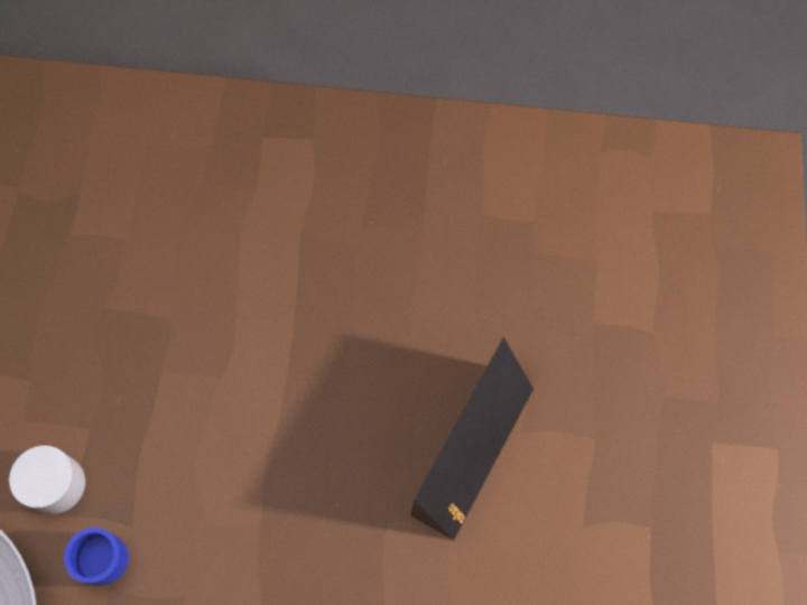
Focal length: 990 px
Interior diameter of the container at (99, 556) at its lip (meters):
0.026 m
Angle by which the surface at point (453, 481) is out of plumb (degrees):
26 degrees
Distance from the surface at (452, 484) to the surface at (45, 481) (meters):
0.243 m
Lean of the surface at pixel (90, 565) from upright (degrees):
90 degrees
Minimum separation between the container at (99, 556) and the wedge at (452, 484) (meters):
0.174 m
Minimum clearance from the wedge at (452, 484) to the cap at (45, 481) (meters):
0.205 m
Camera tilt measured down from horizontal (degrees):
70 degrees
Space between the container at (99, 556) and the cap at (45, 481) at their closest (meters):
0.023 m
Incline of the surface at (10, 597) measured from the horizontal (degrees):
39 degrees
